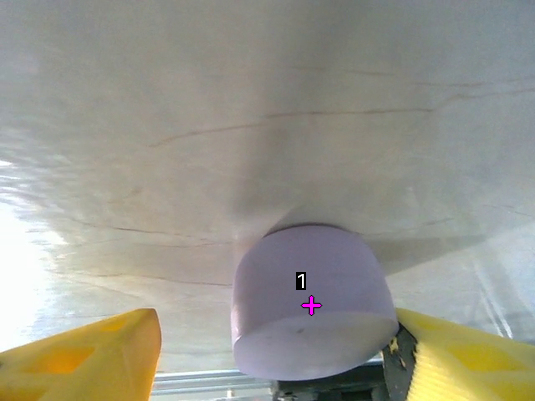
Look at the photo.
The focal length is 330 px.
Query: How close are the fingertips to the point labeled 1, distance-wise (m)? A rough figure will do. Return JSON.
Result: {"answer_m": 0.03}
